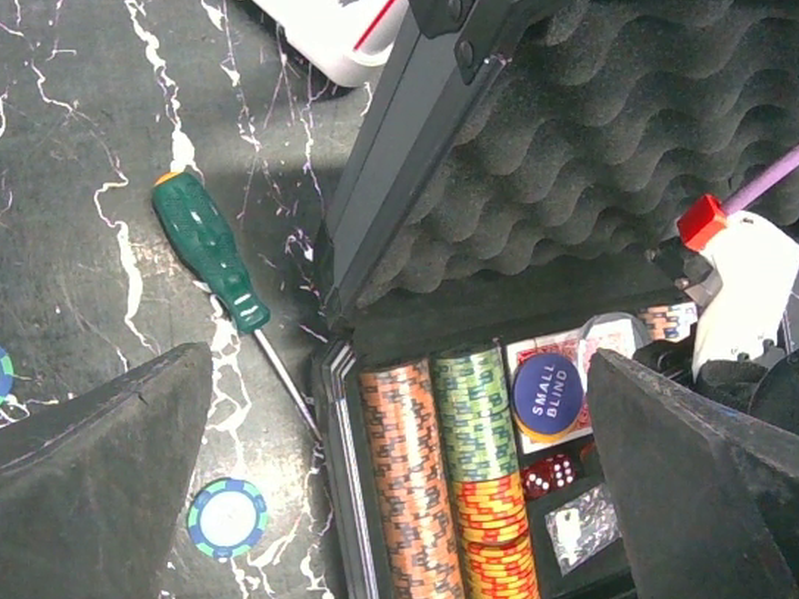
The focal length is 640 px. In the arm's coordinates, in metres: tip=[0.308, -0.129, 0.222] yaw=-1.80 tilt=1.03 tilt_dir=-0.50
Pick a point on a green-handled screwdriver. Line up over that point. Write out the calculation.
Green-handled screwdriver: at (211, 250)
Going straight down, the gripper lands at: (244, 349)
Gap right in the picture ≈ -0.022 m
Gap up in the picture ≈ 0.049 m
Picture right, in the arm's axes = (cos(yaw), sin(yaw)) = (cos(-1.80), sin(-1.80)) = (-0.227, -0.974)
Picture up, in the arm's axes = (-sin(yaw), cos(yaw)) = (0.974, -0.227)
Move = gap right × picture right + gap up × picture up = -0.022 × (-0.227, -0.974) + 0.049 × (0.974, -0.227) = (0.053, 0.010) m
New position = tip + move = (0.308, -0.129) + (0.053, 0.010) = (0.361, -0.119) m
Distance to move = √(0.053² + 0.010²) = 0.054 m
Already lined up (within 0.02 m)? 0.054 ≥ 0.02, so no
